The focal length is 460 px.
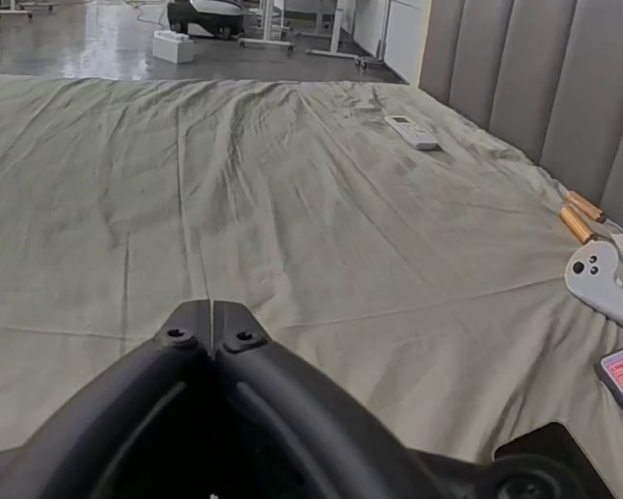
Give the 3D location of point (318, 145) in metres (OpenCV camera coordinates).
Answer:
(0.013, -0.168, 0.736)

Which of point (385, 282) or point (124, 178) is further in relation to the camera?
point (124, 178)

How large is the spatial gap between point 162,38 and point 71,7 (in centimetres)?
313.6

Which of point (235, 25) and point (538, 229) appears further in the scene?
point (235, 25)

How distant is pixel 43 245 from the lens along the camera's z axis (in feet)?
1.352

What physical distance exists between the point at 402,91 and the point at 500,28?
12.66 inches

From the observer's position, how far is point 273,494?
0.083 m

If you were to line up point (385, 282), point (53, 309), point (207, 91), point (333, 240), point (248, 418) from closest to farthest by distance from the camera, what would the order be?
point (248, 418) < point (53, 309) < point (385, 282) < point (333, 240) < point (207, 91)

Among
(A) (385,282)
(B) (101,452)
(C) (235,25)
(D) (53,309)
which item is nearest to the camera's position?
(B) (101,452)

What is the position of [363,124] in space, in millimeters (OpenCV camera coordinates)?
(103, -231, 846)

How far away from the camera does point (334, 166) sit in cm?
67.2

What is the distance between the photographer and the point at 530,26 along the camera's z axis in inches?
27.93

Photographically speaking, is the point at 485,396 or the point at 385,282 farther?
the point at 385,282

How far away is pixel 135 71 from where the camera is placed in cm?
271.3

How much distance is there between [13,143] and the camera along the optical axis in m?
0.570

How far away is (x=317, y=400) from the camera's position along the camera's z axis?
81mm

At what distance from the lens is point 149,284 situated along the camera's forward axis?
40.9cm

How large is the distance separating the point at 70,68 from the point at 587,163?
3.162m

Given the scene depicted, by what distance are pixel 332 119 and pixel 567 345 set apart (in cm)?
60.1

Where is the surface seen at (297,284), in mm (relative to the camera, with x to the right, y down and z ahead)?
(-13, 34, 447)

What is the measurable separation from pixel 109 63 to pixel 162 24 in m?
1.625

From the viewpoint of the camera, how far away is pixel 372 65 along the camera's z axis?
356.8cm

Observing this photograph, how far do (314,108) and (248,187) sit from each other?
374 mm
